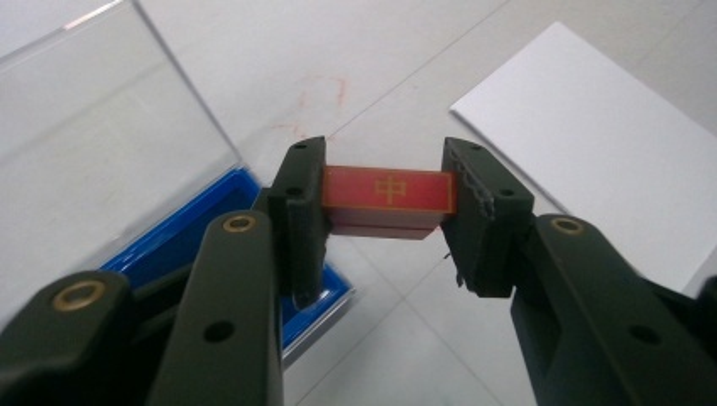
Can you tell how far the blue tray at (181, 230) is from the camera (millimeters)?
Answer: I'd estimate 173 mm.
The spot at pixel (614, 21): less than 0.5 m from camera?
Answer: Yes
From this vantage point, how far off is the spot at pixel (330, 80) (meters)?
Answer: Looks like 0.225 m.
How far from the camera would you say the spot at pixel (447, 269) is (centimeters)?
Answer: Somewhere near 18.8 cm.
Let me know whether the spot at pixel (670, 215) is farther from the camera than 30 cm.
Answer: No
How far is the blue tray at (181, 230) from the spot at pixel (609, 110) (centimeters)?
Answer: Estimated: 25.1 cm.
